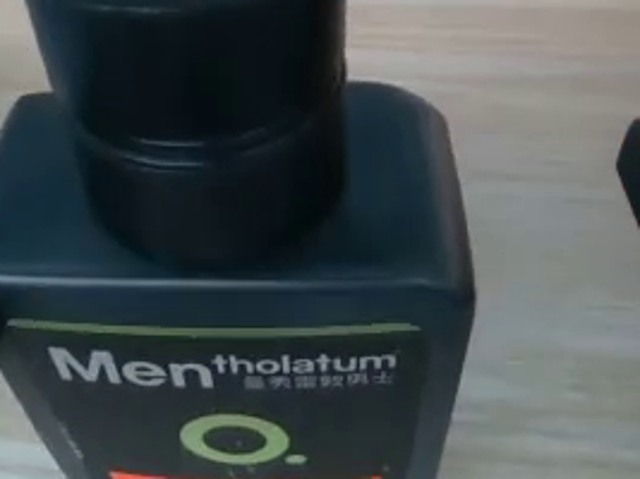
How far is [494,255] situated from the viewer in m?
0.220

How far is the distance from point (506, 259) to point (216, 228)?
5.98 inches

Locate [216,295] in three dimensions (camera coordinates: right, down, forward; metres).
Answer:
(-0.011, 0.006, 0.085)

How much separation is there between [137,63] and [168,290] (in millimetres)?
28

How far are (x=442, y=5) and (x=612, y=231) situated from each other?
111mm

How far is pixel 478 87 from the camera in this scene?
0.260 meters

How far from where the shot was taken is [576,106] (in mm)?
253

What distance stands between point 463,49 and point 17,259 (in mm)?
215

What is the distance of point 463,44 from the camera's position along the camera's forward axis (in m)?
0.272

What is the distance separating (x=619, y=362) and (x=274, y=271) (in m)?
0.142

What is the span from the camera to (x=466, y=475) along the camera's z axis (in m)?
0.183

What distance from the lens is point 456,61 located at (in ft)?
0.877

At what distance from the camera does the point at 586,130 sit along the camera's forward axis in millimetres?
247

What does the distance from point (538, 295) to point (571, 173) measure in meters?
0.046

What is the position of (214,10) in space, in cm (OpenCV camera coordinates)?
(-0.9, -1.9, 6.2)

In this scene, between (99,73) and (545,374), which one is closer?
(99,73)

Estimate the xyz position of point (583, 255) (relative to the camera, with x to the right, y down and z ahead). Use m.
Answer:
(0.072, 0.004, 0.219)

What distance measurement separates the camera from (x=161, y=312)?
86mm

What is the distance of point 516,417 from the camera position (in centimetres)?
19.1
